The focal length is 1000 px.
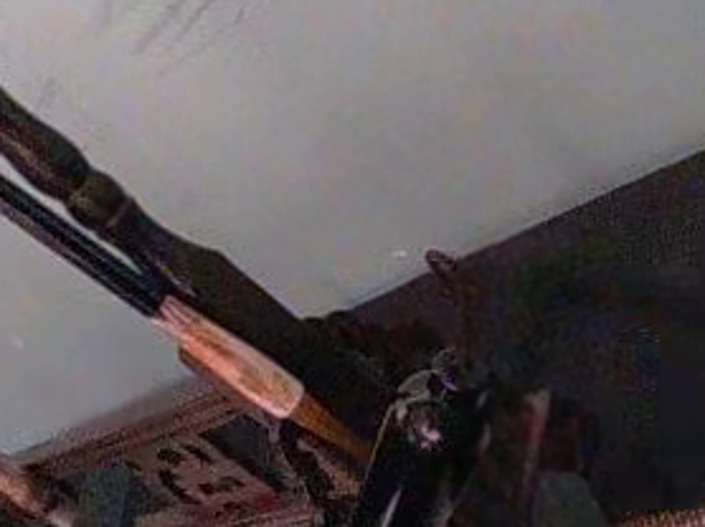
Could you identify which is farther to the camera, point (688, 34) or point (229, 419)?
point (688, 34)

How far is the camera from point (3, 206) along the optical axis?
0.205 metres

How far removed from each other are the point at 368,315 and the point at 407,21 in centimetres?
15.9

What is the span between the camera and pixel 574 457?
0.296m

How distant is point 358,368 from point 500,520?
0.060 metres

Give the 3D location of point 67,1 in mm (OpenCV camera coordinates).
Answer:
(-117, -107, 395)

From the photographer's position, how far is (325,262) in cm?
47.4

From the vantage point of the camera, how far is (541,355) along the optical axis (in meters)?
0.345

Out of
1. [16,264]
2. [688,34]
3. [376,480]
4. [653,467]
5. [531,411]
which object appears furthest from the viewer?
[16,264]

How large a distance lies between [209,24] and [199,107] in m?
0.047

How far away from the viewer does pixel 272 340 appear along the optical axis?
22.9 cm

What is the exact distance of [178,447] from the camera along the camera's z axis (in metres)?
0.289

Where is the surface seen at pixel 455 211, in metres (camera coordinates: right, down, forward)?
(0.042, -0.022, 0.423)

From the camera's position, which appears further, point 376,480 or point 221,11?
point 221,11

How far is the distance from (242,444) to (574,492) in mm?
135

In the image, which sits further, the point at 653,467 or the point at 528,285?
the point at 528,285

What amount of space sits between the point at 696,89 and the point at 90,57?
0.241 m

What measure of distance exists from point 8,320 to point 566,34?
0.406 metres

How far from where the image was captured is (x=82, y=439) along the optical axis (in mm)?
310

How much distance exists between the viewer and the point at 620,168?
0.379 m

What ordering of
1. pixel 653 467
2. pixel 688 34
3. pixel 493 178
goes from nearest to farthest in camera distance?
pixel 653 467 → pixel 688 34 → pixel 493 178

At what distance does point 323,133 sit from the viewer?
411 mm

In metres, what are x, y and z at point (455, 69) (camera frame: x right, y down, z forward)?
(0.037, -0.072, 0.367)
